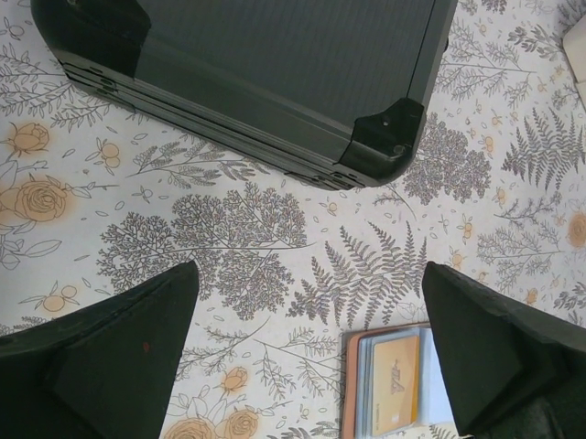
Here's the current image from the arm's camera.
When you look at this photo, can you tell me which of the two, the point at column 506, row 338 or the point at column 49, row 55, is positioned farther away from the camera that took it?
the point at column 49, row 55
When you look at this photo, can you tell me which of the two, the point at column 410, row 422 or the point at column 195, row 75, is positioned farther away from the camera that took it?
the point at column 410, row 422
Could you work out the distance between the point at column 49, row 55 and the point at column 467, row 180? Give it in inches.
14.5 inches
Distance of the point at column 467, row 180 from the lens? Give it in inches.
15.7 inches
From this vantage point, how far off is the point at column 468, row 95? Give it in inches.
15.6 inches
i need the depth for the point at column 406, row 329
Give it in inches.
14.4 inches
Please estimate how far the point at column 406, row 329 lies from the point at column 468, row 95. Give it in inches.
9.7 inches
